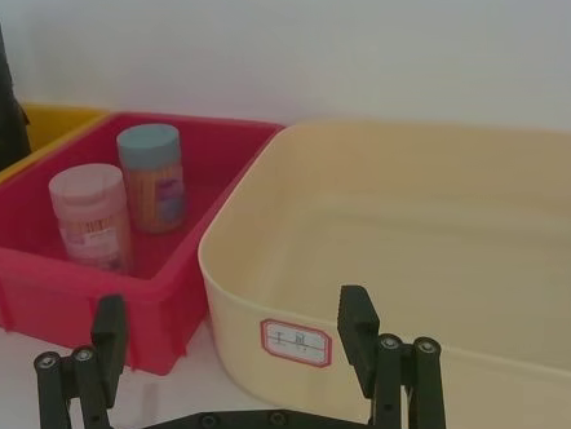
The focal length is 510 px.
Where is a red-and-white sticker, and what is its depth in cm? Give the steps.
Location: (295, 343)
Edges: (261, 334), (331, 352)
Apparent size = sqrt((331 - 261)^2 + (352 - 334)^2) = 72 px
True size: about 3.2 cm
Distance = focal length * true size / apparent size = 510 * 3.2 / 72 = 22.7 cm
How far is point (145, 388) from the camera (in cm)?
28.6
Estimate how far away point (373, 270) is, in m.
0.363
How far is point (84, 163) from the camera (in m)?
0.443
